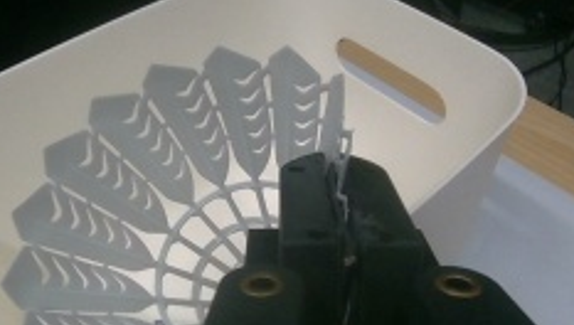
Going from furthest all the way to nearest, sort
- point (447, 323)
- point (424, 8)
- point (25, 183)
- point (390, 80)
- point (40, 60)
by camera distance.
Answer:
point (424, 8)
point (390, 80)
point (25, 183)
point (40, 60)
point (447, 323)

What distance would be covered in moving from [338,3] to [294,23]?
3.8 cm

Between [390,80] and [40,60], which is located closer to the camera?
[40,60]

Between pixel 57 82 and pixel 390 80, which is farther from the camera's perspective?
pixel 390 80

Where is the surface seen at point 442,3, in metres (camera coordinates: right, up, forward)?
(0.418, 0.428, 1.457)

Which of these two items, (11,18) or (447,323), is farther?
(11,18)

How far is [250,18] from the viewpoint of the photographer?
33.2 cm

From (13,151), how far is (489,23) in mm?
1538

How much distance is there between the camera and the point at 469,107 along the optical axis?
0.894ft

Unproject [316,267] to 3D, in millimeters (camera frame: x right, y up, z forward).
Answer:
(4, -15, 79)

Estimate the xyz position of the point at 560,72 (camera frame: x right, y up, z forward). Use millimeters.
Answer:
(735, 242, 1456)

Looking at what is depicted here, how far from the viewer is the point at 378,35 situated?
0.300 m

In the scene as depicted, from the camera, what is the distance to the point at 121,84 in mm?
296

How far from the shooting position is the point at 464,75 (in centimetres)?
26.5

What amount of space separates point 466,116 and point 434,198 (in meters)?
0.094

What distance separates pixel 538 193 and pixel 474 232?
6.1 cm

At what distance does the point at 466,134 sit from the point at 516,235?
113 mm

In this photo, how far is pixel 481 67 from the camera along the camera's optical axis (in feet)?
0.836

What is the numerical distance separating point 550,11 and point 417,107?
124.0 cm

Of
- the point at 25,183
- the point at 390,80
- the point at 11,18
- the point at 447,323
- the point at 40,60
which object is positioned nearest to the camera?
the point at 447,323

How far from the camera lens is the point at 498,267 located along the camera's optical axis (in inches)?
13.31

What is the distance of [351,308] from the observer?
3.18 inches

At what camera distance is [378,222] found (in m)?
0.084
